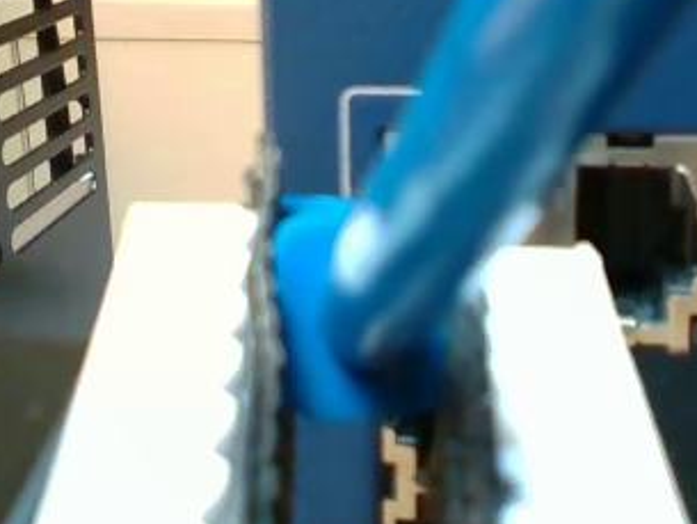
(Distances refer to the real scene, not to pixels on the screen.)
Tell me the distance between the spot at <353, 44> and the spot at <85, 241>. ~447 mm
What's the camera's distance to the spot at <236, 227>? 106 mm.
Find the depth of the spot at <353, 44>. Around 113 mm.
Estimate the camera's range to the spot at <357, 104>. 115 mm.
Depth check: which is nearer the camera, the spot at <85, 241> or the spot at <10, 387>? That would be the spot at <10, 387>.
Range to the spot at <567, 390>? Estimated at 88 mm.
Looking at this photo, what's the depth of the spot at <204, 383>? Depth: 88 mm.
Straight-line distance, the spot at <236, 227> to the spot at <204, 383>? That's roughly 21 mm.
